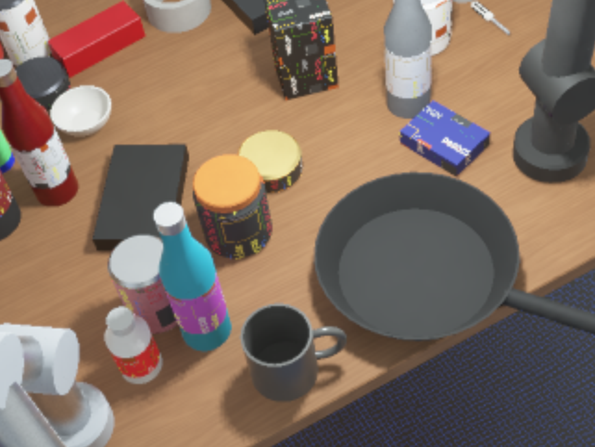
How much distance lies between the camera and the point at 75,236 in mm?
1295

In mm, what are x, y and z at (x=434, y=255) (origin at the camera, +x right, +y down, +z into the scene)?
(167, 38, 1219)

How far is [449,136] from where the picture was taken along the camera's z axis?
51.17 inches

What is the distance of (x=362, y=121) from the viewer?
53.73 inches

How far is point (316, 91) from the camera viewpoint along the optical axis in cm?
140.1

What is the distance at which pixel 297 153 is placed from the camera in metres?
1.296

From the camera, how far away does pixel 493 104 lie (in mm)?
1359

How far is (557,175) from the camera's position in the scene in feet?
4.112

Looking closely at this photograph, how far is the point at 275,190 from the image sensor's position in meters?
1.297

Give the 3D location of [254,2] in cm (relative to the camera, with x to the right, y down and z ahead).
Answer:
(-6.6, -33.8, 152.6)

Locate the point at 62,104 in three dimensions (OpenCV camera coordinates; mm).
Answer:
(-336, -169, 1410)

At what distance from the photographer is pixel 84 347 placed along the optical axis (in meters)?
1.193
